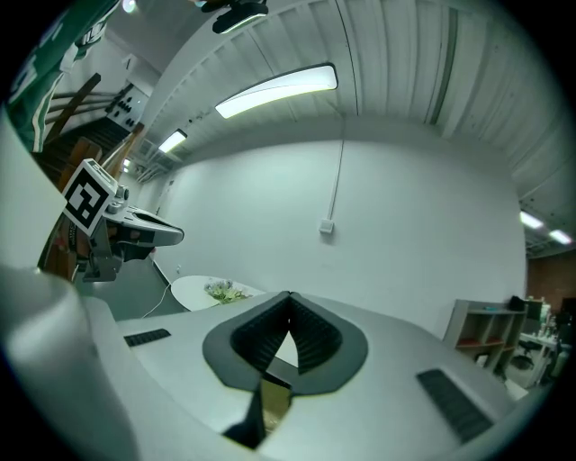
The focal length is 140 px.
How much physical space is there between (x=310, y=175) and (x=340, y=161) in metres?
0.266

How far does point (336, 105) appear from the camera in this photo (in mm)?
1032

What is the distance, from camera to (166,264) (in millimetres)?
1706

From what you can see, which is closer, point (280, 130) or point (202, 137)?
point (280, 130)

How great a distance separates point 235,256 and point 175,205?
6.233ft

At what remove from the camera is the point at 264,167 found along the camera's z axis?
1296 millimetres

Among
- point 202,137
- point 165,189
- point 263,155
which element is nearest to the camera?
point 263,155

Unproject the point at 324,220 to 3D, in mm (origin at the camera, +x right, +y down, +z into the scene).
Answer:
(240, -56, 889)

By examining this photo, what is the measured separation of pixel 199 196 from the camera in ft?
5.538

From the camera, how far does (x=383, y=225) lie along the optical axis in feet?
2.503

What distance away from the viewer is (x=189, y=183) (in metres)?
1.972

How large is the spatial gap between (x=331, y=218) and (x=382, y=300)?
0.613 meters

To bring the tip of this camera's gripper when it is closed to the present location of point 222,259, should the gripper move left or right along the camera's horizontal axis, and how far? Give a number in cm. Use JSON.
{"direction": "left", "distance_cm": 61.8}

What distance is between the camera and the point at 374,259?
73.8 centimetres

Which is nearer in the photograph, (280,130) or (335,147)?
(335,147)

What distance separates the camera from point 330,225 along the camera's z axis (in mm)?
867

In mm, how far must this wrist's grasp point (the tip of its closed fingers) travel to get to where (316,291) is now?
826

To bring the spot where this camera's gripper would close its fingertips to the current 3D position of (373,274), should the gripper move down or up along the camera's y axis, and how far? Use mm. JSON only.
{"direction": "down", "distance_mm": 223}

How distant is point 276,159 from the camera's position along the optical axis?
1.259 m

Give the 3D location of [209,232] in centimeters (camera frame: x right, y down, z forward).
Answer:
(-87.7, 4.8, 138.4)

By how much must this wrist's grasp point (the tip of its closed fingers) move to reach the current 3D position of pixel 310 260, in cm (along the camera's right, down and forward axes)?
(15.8, 16.4, 78.8)

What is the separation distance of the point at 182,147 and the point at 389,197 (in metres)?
3.707

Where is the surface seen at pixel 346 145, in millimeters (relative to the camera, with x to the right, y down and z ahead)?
(499, -710, 1005)

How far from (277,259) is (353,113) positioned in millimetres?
1571

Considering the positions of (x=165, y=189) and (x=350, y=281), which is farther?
(x=165, y=189)

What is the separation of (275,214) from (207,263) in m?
0.907

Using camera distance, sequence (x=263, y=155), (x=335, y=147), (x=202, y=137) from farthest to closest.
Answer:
(x=202, y=137) > (x=263, y=155) > (x=335, y=147)
